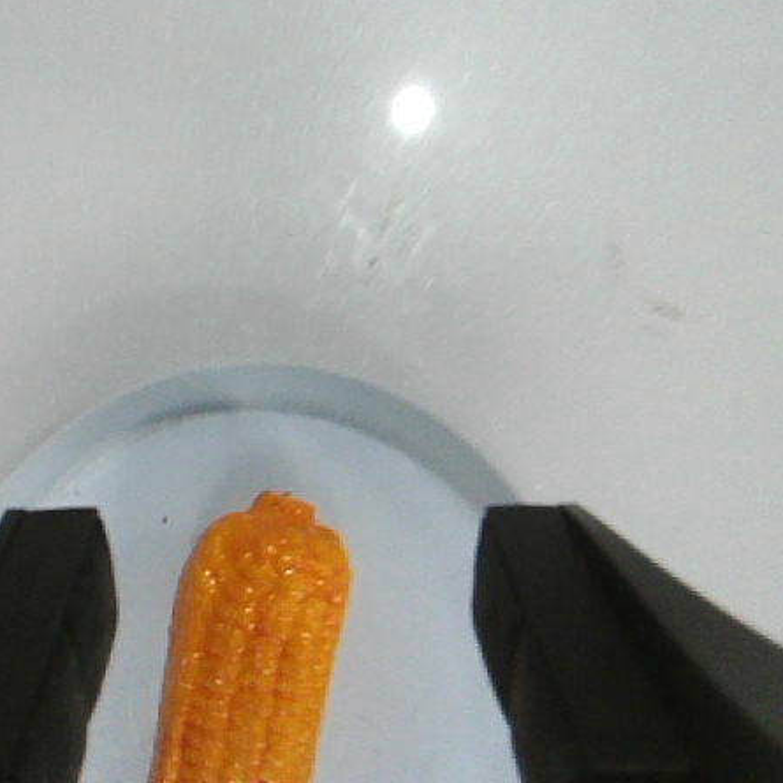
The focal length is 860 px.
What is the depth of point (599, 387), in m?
0.259
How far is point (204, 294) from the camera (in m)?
0.265
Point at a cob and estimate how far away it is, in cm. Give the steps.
Position in the image: (252, 644)
Opposite edges: (172, 631), (334, 653)
Apparent size = sqrt((334 - 172)^2 + (653 - 631)^2) = 163 px
Physical size ≈ 4.0 cm
Depth = focal length * physical size / apparent size = 860 * 4.0 / 163 = 21.1 cm
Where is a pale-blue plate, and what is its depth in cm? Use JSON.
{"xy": [419, 468], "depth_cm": 25.3}
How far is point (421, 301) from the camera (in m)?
0.263
